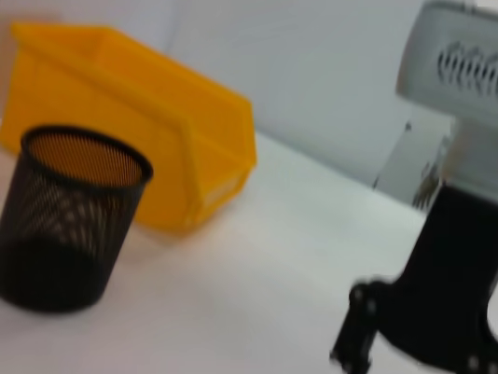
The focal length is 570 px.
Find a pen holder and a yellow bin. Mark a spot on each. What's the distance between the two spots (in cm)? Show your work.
Pen holder: at (65, 218), depth ≈ 34.7 cm
Yellow bin: at (141, 124), depth ≈ 47.8 cm
Gap across the image ≈ 6.9 cm
Depth gap = 47.8 - 34.7 = 13.1 cm
Distance = √(gap across the image² + depth gap²) = √(6.9² + 13.1²) = 14.8 cm
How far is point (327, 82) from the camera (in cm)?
88.5
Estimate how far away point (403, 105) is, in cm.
87.2
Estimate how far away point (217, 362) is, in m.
0.398
